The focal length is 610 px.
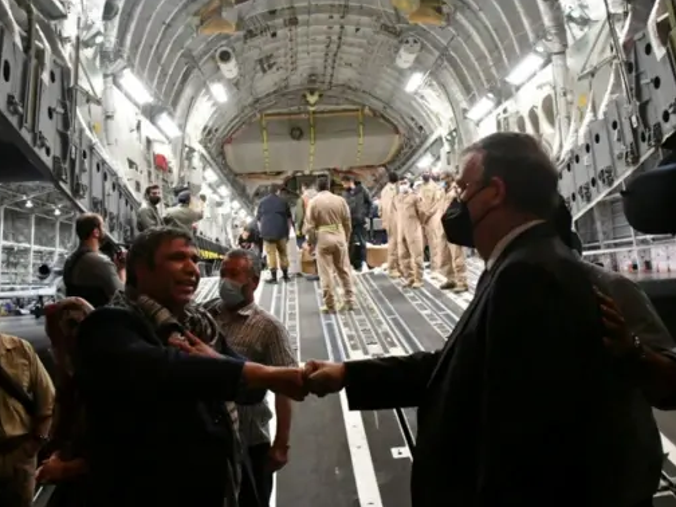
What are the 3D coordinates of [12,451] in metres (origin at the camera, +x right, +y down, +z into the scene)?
(-1.95, 1.19, 3.67)

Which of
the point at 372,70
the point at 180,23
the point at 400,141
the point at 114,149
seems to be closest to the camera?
the point at 114,149

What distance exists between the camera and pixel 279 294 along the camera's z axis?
9931mm

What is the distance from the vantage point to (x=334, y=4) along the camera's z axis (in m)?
16.3

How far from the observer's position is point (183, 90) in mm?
17264

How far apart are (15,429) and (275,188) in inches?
291

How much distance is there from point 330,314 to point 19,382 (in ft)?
16.1

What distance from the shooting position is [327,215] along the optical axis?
827 centimetres

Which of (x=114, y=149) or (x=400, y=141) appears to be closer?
(x=114, y=149)

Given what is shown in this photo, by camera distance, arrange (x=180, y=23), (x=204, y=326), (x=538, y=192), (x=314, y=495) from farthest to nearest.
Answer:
1. (x=180, y=23)
2. (x=314, y=495)
3. (x=204, y=326)
4. (x=538, y=192)

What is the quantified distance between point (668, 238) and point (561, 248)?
1218cm

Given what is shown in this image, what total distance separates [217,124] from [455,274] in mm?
15079

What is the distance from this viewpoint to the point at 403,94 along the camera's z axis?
71.1ft

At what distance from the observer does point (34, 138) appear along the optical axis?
16.8ft

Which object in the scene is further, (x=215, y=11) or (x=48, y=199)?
(x=215, y=11)

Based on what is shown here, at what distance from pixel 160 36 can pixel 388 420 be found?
12258mm

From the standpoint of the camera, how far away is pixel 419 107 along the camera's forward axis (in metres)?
21.7

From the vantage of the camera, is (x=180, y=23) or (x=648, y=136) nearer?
(x=648, y=136)

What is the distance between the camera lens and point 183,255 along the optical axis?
6.70ft

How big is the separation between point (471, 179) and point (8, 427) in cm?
336

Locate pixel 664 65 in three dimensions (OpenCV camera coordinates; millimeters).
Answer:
(2943, -1697, 5406)

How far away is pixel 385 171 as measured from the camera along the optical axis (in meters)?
27.1

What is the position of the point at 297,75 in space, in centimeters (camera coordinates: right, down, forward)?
(-147, -643, 2198)
